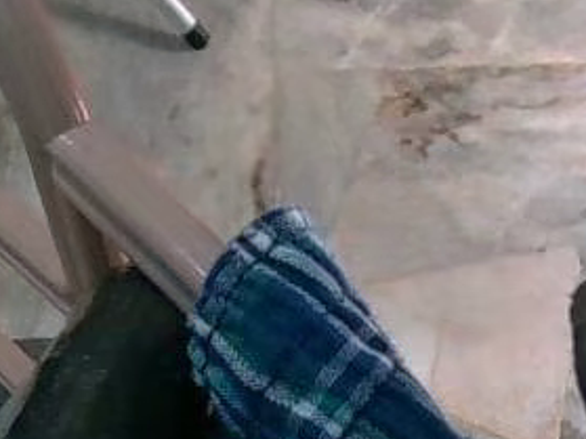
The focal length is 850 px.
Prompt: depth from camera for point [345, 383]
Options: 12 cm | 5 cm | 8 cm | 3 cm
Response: 8 cm

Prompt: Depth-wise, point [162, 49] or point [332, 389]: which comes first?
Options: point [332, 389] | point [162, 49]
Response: point [332, 389]

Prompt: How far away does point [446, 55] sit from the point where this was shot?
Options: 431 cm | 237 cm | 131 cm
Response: 131 cm

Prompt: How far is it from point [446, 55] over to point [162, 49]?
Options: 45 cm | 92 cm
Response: 45 cm

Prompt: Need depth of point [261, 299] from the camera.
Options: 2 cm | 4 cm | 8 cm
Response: 8 cm

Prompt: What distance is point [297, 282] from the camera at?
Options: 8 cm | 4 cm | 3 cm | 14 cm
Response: 8 cm

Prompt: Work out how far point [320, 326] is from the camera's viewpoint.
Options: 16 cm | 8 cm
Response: 8 cm

